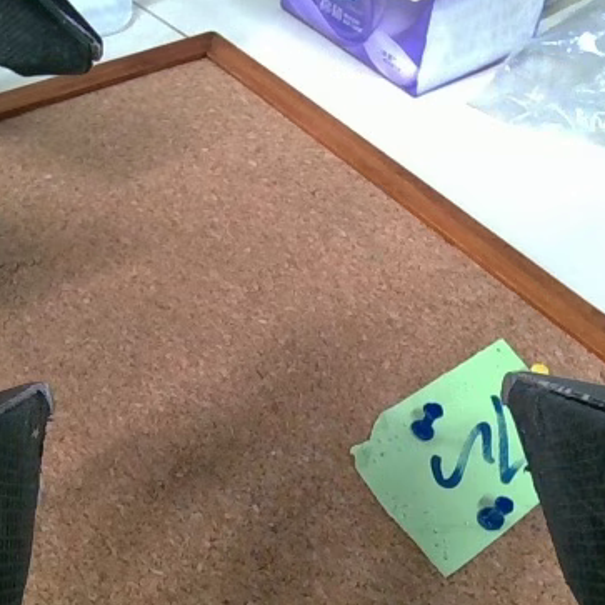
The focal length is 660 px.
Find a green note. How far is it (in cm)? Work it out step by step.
Position in the image: (440, 487)
Opposite edges: (419, 392), (519, 517)
Apparent span = √((519 − 419)² + (517 − 392)²) = 160 px
Actual span ≈ 4.9 cm
Distance from the camera = focal length × actual span ÷ apparent span = 660 × 4.9 ÷ 160 = 20.2 cm
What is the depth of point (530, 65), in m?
0.364
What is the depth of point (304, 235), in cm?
26.9
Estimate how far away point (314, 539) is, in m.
0.187
